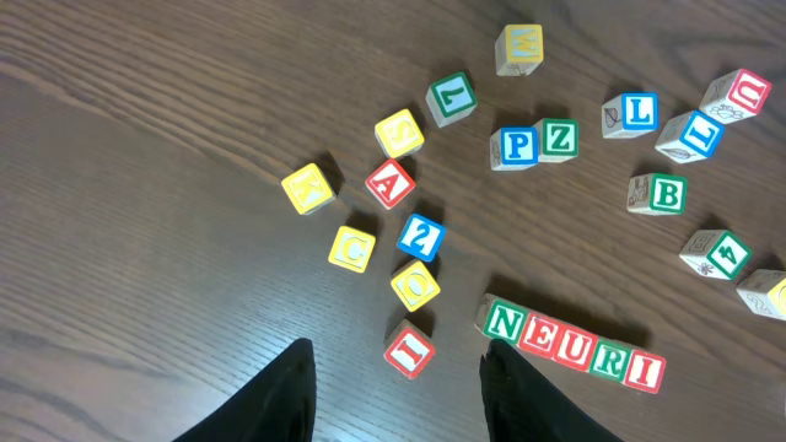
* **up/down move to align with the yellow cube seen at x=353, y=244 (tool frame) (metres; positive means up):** -0.080
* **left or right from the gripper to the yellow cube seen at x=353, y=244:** left
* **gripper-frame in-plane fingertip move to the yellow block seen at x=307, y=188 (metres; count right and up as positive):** -0.068, -0.041
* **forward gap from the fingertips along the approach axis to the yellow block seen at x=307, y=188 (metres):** 0.217
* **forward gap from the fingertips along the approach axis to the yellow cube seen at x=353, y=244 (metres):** 0.199
